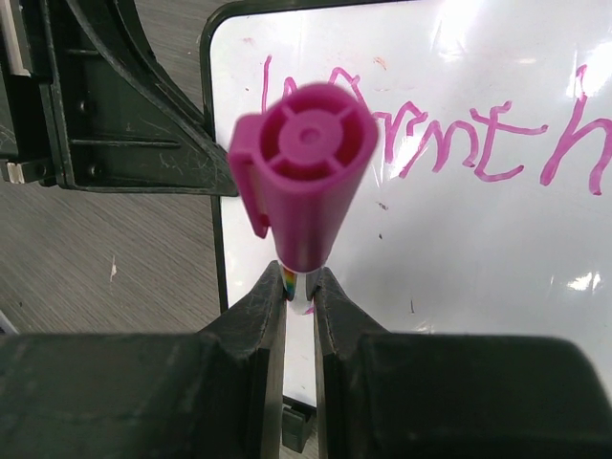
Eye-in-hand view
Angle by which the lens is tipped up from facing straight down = 27 deg
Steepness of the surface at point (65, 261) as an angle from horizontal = 0 deg
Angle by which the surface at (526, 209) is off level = 32 deg
